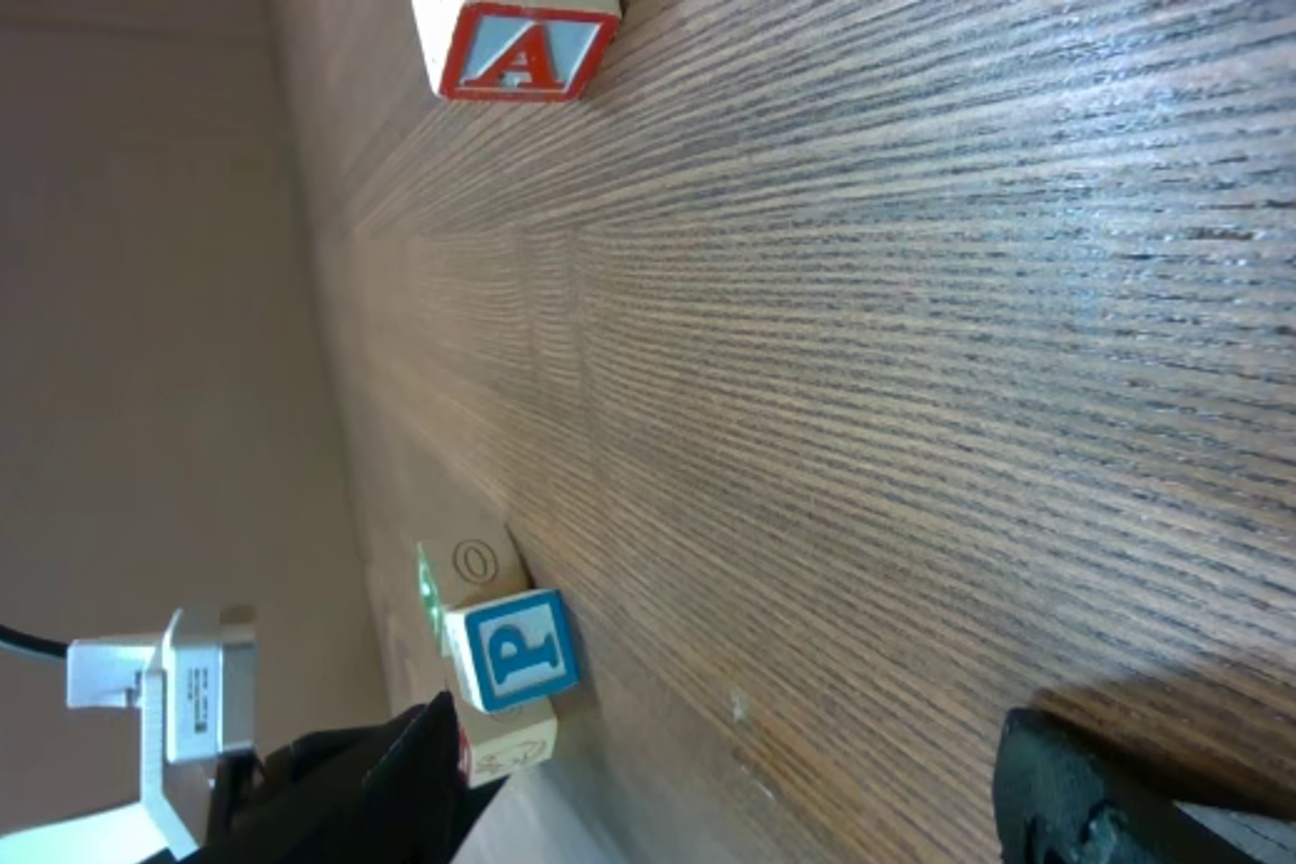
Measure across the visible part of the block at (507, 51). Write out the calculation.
Actual size ≈ 3.3 cm
Opposite edges: (423, 51), (603, 51)
Apparent size = 603 − 423 = 180 px
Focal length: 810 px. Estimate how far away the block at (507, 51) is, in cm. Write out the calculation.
Depth = focal length × actual size / apparent size = 810 × 3.3 / 180 = 14.8 cm
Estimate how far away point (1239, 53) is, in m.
0.062
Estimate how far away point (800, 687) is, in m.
0.135
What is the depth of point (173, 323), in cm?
65.0
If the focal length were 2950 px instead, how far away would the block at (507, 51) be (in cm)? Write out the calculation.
Depth = focal length × actual size / apparent size = 2950 × 3.3 / 180 = 54.1 cm
